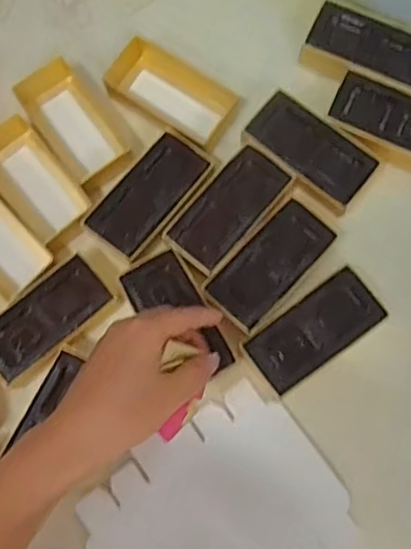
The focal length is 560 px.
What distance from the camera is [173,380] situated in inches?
13.37

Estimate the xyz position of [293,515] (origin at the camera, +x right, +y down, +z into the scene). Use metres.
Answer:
(0.069, 0.190, 0.436)

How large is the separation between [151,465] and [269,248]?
204 mm

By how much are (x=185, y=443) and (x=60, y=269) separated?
0.587 feet

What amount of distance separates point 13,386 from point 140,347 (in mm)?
170

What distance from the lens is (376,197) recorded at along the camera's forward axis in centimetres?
50.5

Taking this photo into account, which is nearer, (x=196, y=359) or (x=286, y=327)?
(x=196, y=359)

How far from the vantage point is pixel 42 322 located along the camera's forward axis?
469 mm

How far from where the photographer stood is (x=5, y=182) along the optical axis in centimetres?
52.1

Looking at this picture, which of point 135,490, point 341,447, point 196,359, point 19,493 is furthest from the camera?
point 341,447

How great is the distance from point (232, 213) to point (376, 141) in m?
0.14

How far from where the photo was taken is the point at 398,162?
1.624ft

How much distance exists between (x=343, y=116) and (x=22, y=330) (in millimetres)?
334

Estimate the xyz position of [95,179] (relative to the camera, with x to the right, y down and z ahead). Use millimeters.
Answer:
(-96, -83, 491)

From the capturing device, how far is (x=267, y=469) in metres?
0.45

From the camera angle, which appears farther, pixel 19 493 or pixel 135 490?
pixel 135 490

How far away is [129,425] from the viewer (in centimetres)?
32.3

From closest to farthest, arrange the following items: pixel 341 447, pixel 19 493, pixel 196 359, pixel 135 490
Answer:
pixel 19 493 → pixel 196 359 → pixel 135 490 → pixel 341 447

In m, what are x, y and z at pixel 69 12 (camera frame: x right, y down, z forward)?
(-0.134, -0.258, 0.558)

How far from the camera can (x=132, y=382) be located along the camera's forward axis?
0.33m

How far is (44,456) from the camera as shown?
308 mm

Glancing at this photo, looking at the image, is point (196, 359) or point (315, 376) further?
point (315, 376)

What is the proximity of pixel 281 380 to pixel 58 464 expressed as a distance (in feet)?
0.65
